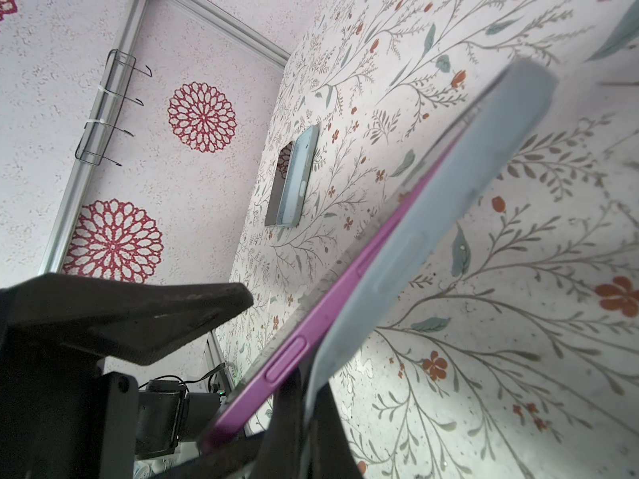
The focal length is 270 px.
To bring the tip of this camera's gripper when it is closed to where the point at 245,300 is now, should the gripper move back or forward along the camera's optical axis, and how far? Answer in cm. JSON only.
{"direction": "forward", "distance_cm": 3.1}

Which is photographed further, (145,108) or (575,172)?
(145,108)

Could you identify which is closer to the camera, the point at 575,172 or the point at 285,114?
the point at 575,172

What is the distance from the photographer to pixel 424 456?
157 millimetres

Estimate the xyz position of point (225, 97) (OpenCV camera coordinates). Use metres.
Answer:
(-0.261, -0.364, 0.717)

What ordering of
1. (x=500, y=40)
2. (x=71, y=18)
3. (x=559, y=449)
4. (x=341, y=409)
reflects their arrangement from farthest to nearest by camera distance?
(x=71, y=18) > (x=341, y=409) > (x=500, y=40) > (x=559, y=449)

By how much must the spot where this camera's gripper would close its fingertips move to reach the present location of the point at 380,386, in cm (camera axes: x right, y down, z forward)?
(4.7, 4.9, 9.9)

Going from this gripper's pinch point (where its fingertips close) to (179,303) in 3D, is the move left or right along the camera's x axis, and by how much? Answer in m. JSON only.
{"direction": "left", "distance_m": 0.060}

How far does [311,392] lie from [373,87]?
306 mm

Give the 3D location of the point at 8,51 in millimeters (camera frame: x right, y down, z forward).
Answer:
(-633, -356, 502)

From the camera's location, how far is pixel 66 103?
1.807 ft

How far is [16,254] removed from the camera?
1.728 feet

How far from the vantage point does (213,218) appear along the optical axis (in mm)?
720

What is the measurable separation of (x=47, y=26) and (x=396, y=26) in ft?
2.406

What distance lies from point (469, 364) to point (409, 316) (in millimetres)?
45

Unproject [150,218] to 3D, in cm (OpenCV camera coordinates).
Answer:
(-42.4, -4.9, 64.5)

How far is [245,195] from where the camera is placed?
759 millimetres

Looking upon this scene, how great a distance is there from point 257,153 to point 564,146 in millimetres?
730

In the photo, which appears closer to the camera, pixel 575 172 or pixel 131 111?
pixel 575 172

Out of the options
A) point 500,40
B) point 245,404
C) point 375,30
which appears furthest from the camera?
point 375,30

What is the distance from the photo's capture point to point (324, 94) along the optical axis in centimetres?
42.4

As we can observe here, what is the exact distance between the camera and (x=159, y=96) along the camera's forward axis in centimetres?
63.8

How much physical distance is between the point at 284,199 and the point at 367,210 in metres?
0.222

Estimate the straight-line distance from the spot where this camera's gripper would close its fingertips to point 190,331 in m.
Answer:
0.068

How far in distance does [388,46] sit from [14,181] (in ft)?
2.450

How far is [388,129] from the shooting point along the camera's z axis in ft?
0.850

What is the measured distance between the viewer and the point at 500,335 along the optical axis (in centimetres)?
14.0
